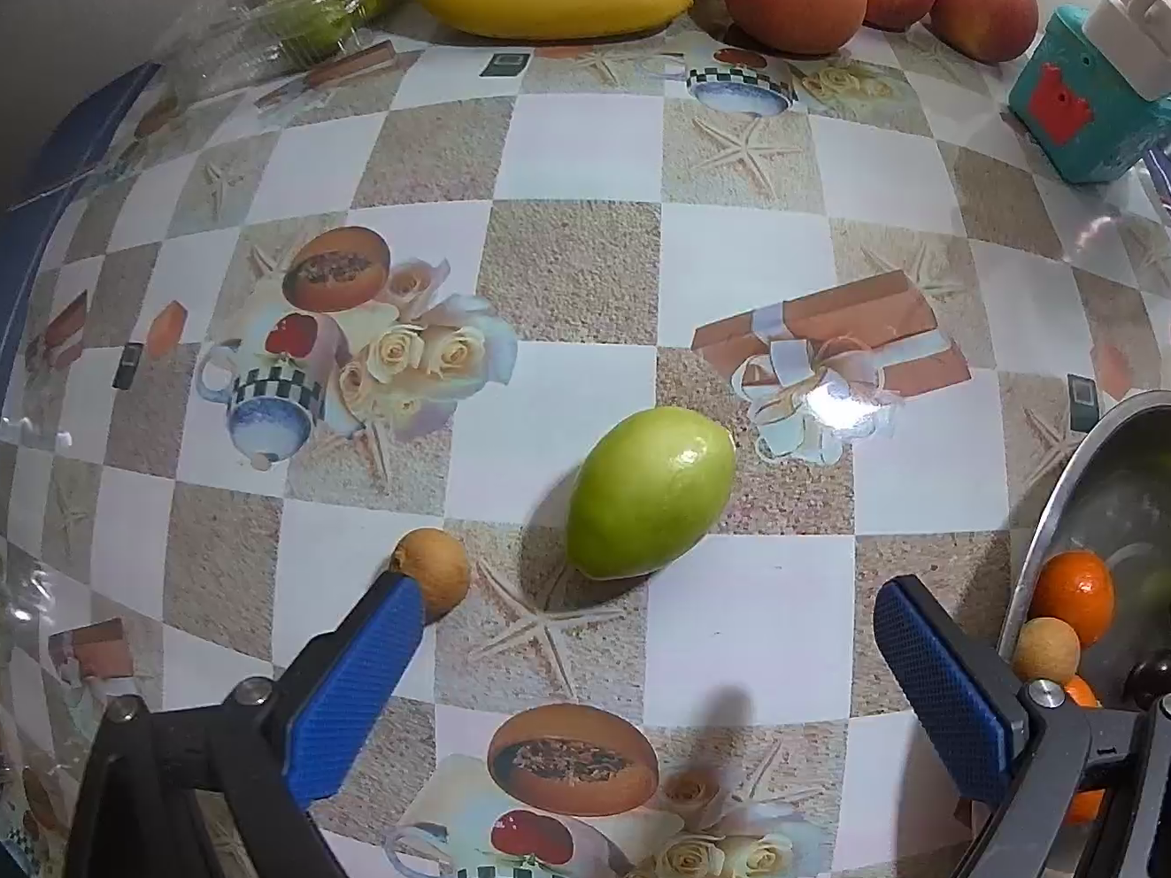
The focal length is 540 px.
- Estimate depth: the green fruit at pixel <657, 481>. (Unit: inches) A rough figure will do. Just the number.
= 5
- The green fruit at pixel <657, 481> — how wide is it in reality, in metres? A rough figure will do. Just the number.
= 0.04
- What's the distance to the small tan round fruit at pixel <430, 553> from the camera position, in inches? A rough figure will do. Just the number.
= 6
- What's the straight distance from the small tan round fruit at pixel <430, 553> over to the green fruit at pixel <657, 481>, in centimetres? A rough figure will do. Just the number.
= 7
